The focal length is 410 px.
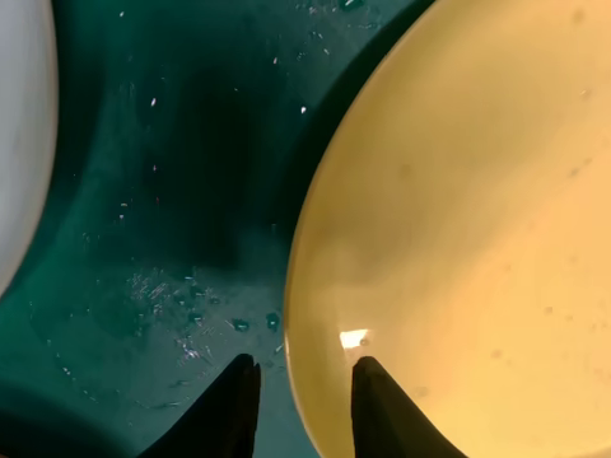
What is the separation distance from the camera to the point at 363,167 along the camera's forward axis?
0.349 feet

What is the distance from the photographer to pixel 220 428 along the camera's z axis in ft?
0.204

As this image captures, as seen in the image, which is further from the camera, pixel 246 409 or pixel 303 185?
pixel 303 185

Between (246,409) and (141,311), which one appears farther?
(141,311)

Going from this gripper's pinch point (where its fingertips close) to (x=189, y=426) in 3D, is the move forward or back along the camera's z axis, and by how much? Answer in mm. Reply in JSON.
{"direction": "back", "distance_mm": 33}

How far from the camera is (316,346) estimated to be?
0.121m

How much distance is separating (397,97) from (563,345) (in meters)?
0.098

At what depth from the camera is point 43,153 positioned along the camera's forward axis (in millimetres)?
96

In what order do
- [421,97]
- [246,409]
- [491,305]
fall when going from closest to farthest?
[246,409]
[421,97]
[491,305]

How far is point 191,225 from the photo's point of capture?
0.108m

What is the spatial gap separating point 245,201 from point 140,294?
3.9 cm

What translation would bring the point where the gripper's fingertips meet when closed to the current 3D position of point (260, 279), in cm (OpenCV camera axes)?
(-1.2, -2.0, 2.0)

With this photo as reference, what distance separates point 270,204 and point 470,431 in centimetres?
10.6

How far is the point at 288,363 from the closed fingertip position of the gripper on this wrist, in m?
0.028

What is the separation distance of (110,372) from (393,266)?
3.45 inches

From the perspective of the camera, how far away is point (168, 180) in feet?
0.341

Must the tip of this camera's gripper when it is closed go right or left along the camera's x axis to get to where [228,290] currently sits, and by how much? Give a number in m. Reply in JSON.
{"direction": "left", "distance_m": 0.021}

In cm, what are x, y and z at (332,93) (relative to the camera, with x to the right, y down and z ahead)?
(0.7, -3.3, 10.1)

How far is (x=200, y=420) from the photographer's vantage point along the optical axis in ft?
0.210

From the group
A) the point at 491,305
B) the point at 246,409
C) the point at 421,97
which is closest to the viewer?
the point at 246,409

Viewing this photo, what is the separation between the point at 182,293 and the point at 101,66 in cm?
6.0

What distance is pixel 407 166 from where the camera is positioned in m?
0.107

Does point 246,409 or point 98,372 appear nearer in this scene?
point 246,409

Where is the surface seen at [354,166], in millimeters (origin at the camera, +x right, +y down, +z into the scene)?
(13, -16, 106)

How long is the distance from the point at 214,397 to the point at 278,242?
0.160 ft

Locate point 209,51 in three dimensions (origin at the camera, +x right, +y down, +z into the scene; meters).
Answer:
(-0.022, -0.041, 0.096)

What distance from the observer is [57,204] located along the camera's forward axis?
0.103m
